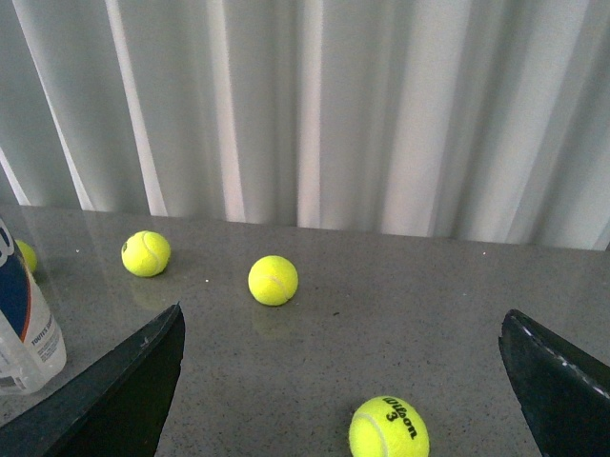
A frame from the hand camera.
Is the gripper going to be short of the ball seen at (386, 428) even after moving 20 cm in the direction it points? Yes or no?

No

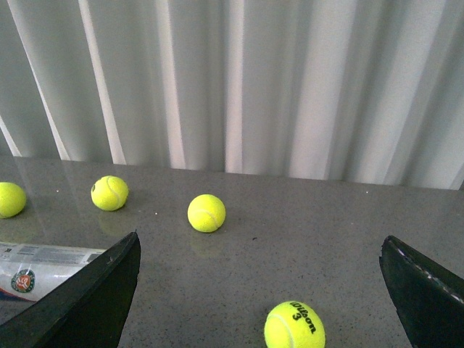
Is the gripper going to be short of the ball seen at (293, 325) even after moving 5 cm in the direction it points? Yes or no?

Yes

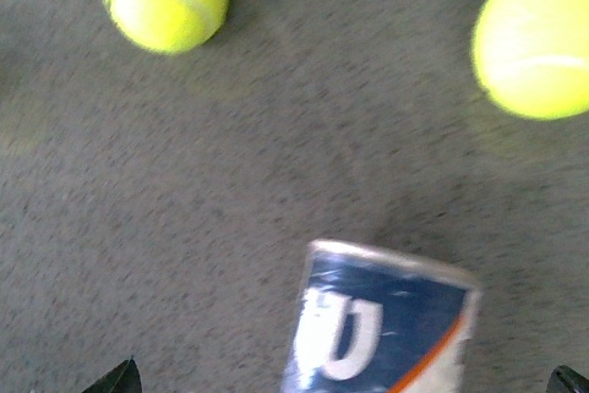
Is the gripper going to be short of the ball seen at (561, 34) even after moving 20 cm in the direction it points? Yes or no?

No

